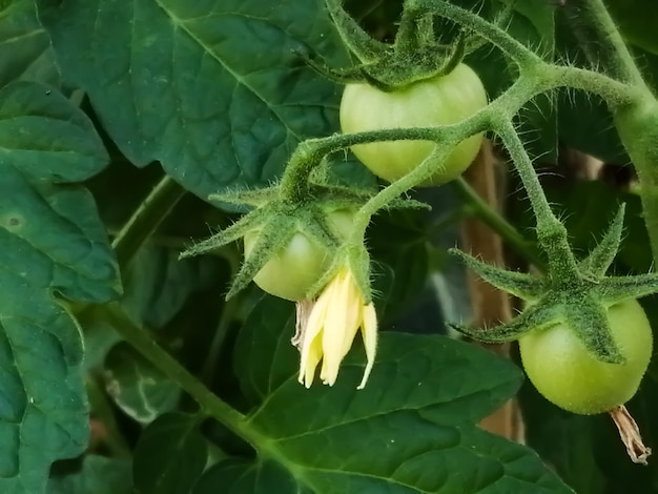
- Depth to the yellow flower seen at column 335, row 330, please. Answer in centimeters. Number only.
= 17.2
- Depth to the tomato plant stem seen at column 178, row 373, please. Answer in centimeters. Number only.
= 24.1
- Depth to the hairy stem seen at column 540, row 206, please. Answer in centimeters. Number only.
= 17.7
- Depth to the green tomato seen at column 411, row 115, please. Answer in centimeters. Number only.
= 18.8
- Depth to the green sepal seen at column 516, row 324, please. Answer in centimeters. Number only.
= 18.7
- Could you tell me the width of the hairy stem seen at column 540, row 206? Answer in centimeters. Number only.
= 0.2
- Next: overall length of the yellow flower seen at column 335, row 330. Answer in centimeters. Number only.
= 1.4
